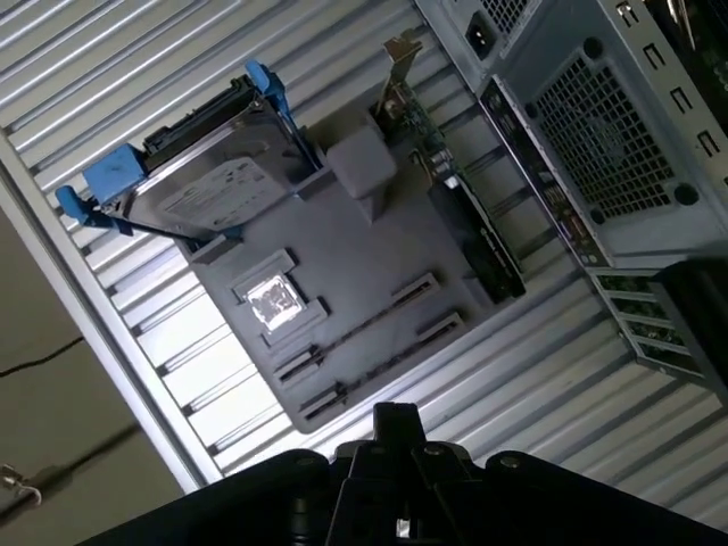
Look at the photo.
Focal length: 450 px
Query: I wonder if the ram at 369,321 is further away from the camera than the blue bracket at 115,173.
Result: Yes.
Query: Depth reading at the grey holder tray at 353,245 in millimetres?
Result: Around 359 mm.
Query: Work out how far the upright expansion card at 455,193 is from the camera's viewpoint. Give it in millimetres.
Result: Around 284 mm.
